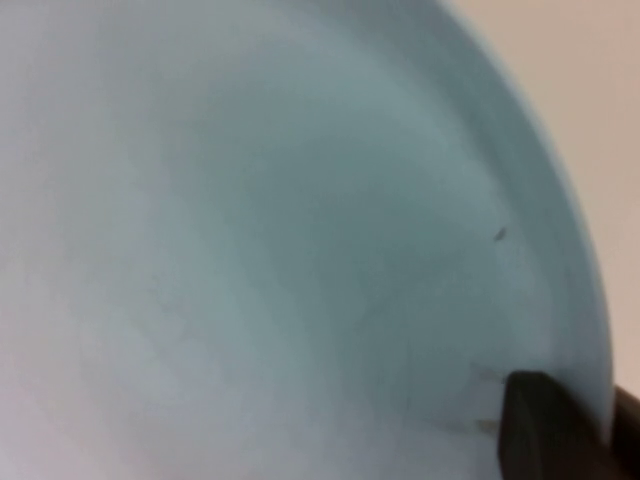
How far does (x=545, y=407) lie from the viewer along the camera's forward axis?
0.099 m

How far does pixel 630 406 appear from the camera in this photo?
0.326 ft

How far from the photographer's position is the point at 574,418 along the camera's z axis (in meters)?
0.095

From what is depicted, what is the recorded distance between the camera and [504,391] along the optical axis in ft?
0.421

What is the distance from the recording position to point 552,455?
8.5cm

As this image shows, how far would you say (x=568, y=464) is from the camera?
0.272 feet

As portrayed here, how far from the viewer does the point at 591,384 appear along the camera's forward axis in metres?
0.108

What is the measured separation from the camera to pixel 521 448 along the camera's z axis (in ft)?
0.337
